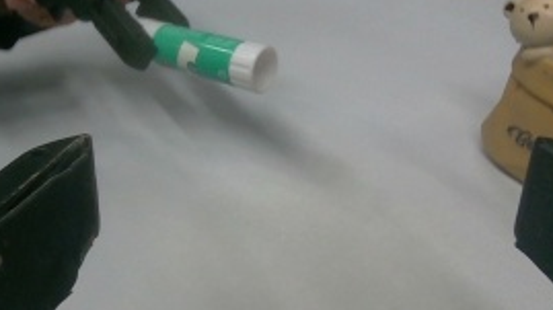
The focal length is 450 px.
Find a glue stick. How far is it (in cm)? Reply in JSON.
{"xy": [227, 60], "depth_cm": 22.7}
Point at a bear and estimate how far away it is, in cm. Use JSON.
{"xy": [543, 15], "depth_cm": 20.1}
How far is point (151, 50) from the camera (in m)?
0.25
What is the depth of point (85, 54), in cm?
43.7
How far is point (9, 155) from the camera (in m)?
0.33
